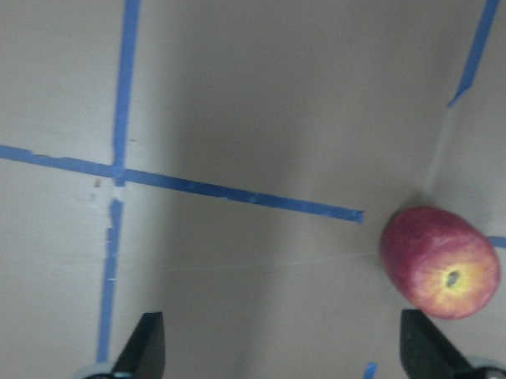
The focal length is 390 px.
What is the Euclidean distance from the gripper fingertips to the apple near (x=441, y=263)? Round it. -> Roughly 0.17 metres.
